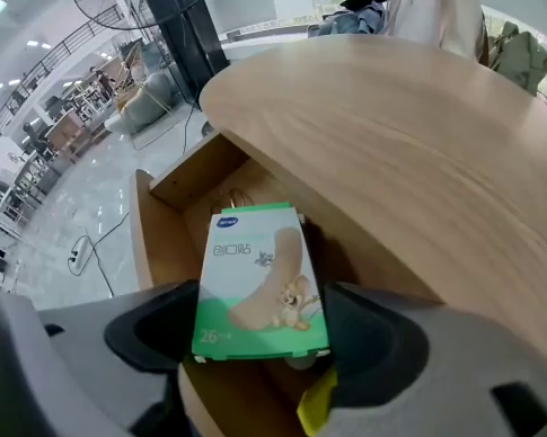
Where in the image can you see the drawer? -> (147, 221)
